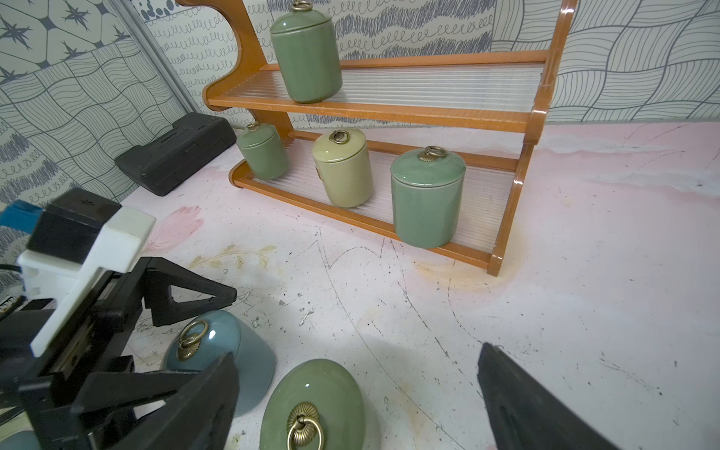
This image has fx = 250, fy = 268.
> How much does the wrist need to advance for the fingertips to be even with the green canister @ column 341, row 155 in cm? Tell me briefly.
27.2 cm ahead.
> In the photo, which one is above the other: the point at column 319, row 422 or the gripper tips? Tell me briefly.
In the photo, the gripper tips are above the point at column 319, row 422.
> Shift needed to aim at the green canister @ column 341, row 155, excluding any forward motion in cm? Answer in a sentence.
Move 2.3 cm to the left and 1.0 cm up to align with the green canister @ column 341, row 155.
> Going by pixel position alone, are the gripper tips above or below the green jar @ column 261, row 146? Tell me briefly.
In the frame, the gripper tips are below the green jar @ column 261, row 146.
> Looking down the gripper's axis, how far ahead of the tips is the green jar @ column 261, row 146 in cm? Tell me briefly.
About 38.2 cm.
